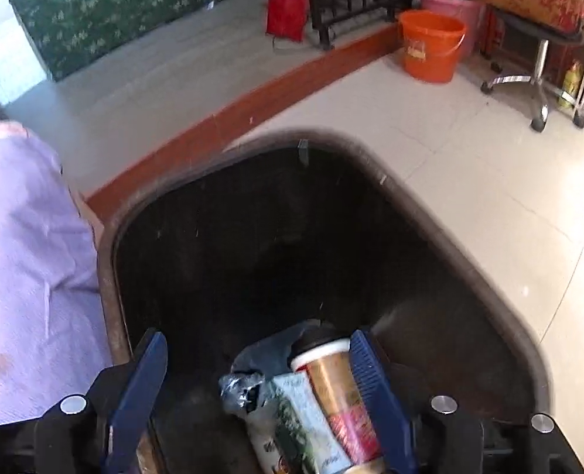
- camera to the spot at x=496, y=363 longer than camera to the spot at x=323, y=391? Return JSON.
- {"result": false}
- What depth does the camera see the spot at x=456, y=150 at? Report lengths in cm. Return JSON.
- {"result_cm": 111.1}
- Tell me how far into the scene the spot at x=303, y=377 sits, measured from the camera. Report lengths in cm. Return JSON.
- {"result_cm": 36.5}
- camera to the spot at x=84, y=31 distance pls
Report lengths in cm. Return JSON.
- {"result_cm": 166.7}
- How much is the distance from the spot at x=323, y=391 to the spot at x=84, y=31? Report lengths in cm. Return JSON.
- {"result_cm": 232.2}
- Work out how far the spot at x=35, y=14 is from the spot at x=496, y=363. Report lengths in cm. Return JSON.
- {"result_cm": 243.6}
